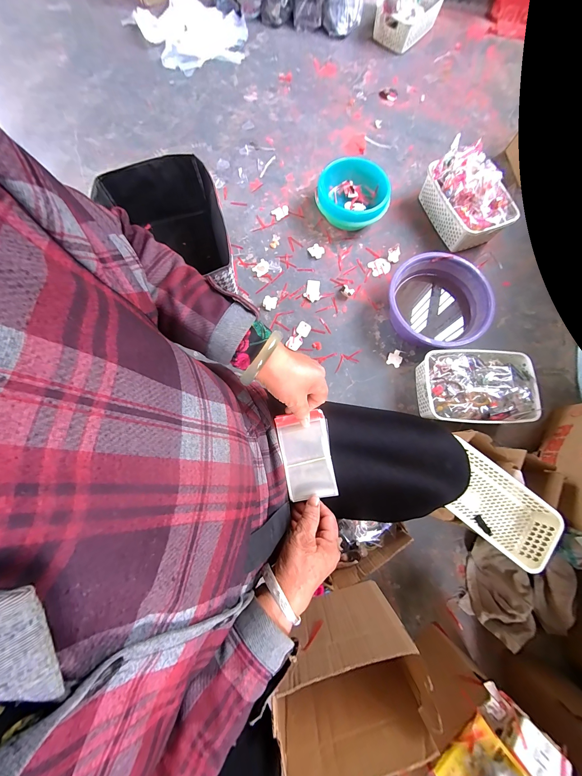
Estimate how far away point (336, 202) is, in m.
0.849
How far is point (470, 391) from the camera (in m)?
0.707
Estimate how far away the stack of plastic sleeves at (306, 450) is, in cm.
35.9
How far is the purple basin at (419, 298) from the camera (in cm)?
80.9
